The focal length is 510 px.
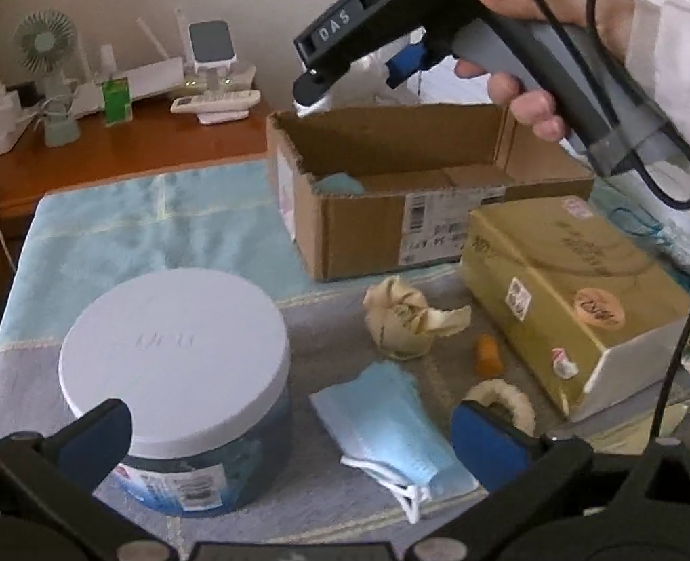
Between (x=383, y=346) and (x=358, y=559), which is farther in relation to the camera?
(x=383, y=346)

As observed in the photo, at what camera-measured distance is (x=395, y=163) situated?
445mm

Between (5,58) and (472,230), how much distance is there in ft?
2.973

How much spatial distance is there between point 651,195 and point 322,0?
735mm

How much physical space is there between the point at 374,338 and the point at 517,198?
0.466ft

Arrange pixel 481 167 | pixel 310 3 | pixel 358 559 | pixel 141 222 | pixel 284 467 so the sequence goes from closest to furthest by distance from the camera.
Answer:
pixel 358 559, pixel 284 467, pixel 141 222, pixel 481 167, pixel 310 3

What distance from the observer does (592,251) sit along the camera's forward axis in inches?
10.85

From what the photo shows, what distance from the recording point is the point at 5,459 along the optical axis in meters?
0.072

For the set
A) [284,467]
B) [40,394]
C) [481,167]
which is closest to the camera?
[284,467]

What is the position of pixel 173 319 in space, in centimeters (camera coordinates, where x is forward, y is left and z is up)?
(20.7, 7.3, -1.7)

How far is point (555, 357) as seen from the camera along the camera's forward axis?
0.253 m

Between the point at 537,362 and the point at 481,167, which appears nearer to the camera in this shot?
the point at 537,362

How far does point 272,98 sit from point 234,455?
3.025 feet

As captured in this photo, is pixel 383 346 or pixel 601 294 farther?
pixel 383 346

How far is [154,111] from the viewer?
29.61 inches

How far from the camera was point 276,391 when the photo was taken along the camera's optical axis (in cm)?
18.9

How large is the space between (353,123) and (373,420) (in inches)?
10.77

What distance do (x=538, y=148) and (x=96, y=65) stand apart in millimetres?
800

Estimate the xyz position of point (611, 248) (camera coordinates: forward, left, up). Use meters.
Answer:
(0.279, -0.164, 0.020)

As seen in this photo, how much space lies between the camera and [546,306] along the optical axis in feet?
0.838

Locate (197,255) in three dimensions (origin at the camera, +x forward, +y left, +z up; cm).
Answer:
(35.9, 10.8, 1.9)

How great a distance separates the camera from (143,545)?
5.8cm

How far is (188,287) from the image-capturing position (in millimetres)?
224
